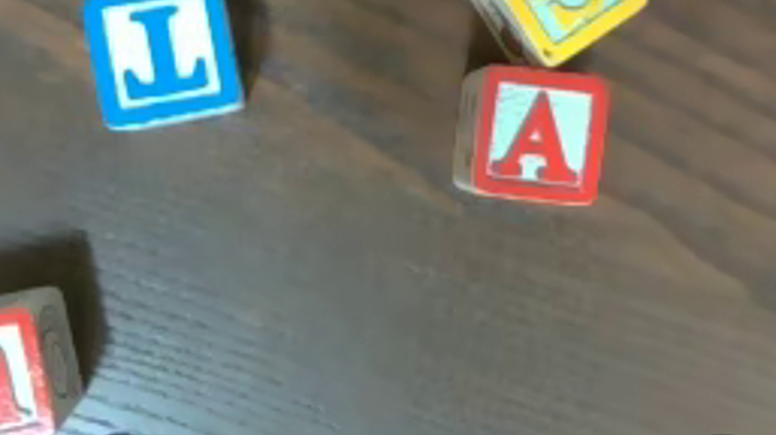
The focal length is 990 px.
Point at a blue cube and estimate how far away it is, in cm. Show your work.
Position in the image: (164, 49)
Edge pixels: (93, 65), (230, 41)
Size in the image = √((230 - 93)² + (65 - 41)²) = 139 px
Physical size ≈ 3.0 cm
Distance = focal length × physical size / size in the image = 990 × 3.0 / 139 = 21.4 cm
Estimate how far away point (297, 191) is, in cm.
25.1
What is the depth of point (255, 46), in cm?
24.9
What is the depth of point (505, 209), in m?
0.26
